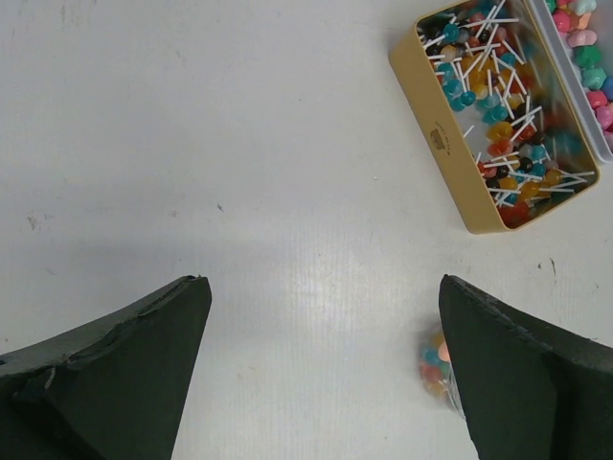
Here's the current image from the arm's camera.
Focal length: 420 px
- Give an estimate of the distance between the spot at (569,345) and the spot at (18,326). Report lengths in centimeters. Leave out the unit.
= 35.1
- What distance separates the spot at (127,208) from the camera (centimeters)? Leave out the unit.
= 32.8
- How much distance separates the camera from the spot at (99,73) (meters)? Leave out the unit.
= 0.332
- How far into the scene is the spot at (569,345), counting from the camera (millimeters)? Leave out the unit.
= 81
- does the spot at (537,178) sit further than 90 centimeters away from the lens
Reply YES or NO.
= NO
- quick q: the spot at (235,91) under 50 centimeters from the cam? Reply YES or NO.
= YES
